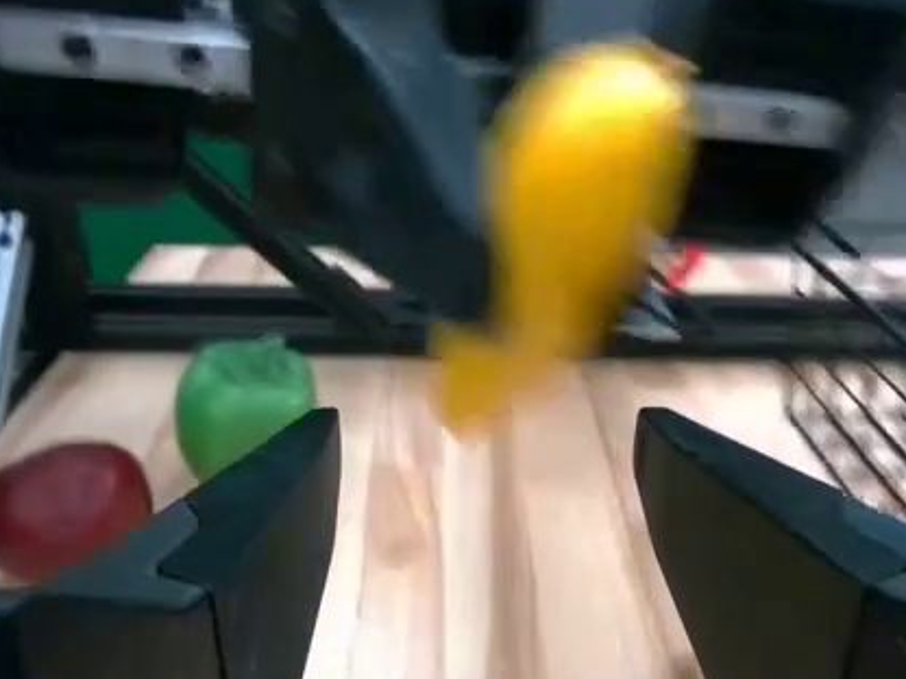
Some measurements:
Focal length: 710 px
In the wrist camera view, aligning the jaws with the red tomato-like toy seen at <62, 503> takes a move of 17.7 cm to the left and 12.7 cm down.
The red tomato-like toy seen at <62, 503> has a depth from the camera of 31.2 cm.
